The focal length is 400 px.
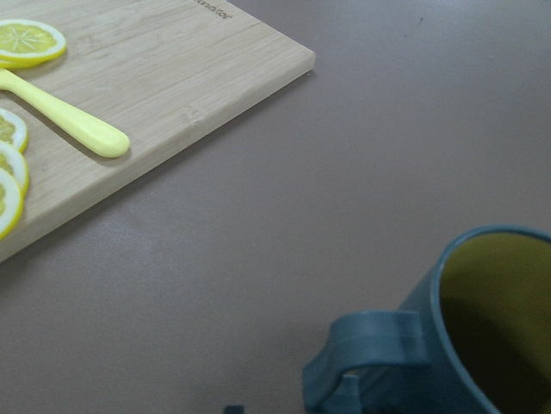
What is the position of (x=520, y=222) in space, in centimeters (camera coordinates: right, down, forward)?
(17.7, 0.9, 28.9)

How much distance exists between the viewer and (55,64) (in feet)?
0.940

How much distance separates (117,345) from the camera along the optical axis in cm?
19.2

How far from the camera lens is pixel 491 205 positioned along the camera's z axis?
29.4cm

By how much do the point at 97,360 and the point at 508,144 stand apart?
1.144 feet

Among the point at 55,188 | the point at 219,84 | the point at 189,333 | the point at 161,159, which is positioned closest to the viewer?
the point at 189,333

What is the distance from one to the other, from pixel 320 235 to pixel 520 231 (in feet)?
0.393

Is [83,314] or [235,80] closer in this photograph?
[83,314]

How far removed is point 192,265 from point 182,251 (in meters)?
0.011

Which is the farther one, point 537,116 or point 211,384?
point 537,116

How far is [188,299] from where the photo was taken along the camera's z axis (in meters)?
0.212

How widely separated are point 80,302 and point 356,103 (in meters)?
0.260

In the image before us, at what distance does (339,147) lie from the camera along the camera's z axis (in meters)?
0.307

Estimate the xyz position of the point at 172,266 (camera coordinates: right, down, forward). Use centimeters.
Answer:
(-5.7, 3.2, 22.2)

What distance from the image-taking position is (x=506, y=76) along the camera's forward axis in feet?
1.379

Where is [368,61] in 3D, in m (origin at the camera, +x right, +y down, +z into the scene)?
(0.091, -0.145, 0.392)

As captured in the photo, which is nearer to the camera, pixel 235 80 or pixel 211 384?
pixel 211 384

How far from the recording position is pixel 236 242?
239 millimetres

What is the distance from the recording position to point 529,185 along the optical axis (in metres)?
0.316

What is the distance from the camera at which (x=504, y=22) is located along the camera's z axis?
1.658ft

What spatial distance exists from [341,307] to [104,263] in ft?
0.433

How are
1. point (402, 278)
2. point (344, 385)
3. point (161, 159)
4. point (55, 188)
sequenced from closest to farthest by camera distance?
point (344, 385), point (55, 188), point (402, 278), point (161, 159)

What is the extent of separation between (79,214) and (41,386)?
95mm
